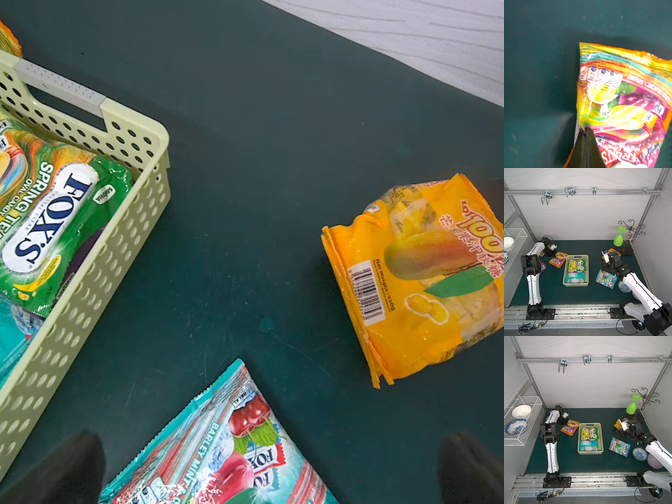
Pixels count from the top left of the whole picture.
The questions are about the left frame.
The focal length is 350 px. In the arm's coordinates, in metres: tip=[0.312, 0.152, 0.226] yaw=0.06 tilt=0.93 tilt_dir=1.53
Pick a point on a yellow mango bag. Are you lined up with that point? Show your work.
Yellow mango bag: at (427, 278)
Spot straight below the gripper: (230, 445)
Offset right in the picture ≈ 0.163 m
Offset up in the picture ≈ 0.123 m
Picture right, in the arm's axes = (cos(yaw), sin(yaw)) = (cos(0.06), sin(0.06)) = (0.998, 0.060)
Picture up, in the arm's axes = (-sin(yaw), cos(yaw)) = (-0.060, 0.998)
Move = offset right × picture right + offset up × picture up = 0.163 × (0.998, 0.060) + 0.123 × (-0.060, 0.998) = (0.155, 0.133) m
New position = tip + move = (0.312, 0.152) + (0.155, 0.133) = (0.467, 0.285) m
Length of the move = √(0.155² + 0.133²) = 0.204 m
Lined up (within 0.02 m)? 0.204 ≥ 0.02, so no
